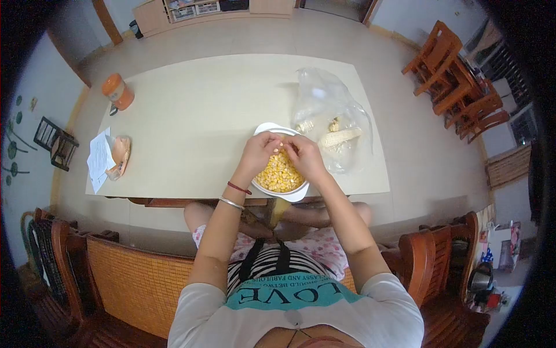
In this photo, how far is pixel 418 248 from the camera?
43.4 centimetres

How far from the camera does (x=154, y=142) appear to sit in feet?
1.68

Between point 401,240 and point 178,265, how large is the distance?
875 millimetres

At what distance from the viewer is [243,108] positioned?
54.5 cm

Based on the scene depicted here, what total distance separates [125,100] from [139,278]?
771 millimetres

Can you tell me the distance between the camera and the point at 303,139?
0.38 metres

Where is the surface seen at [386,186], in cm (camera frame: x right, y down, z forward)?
(40.6, 2.2, 53.1)

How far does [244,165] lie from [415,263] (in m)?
0.63

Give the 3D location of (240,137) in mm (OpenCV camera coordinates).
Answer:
(-101, -138, 552)

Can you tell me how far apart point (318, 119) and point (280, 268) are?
0.46 meters

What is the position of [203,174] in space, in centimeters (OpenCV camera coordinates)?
(-22.0, -1.9, 54.2)

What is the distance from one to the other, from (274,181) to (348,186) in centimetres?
24.7

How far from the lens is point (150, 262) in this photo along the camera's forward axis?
57.7 cm

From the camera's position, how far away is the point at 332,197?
358 millimetres

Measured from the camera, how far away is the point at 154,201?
0.60m

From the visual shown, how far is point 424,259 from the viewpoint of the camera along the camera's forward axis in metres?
0.41

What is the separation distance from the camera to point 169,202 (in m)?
0.60
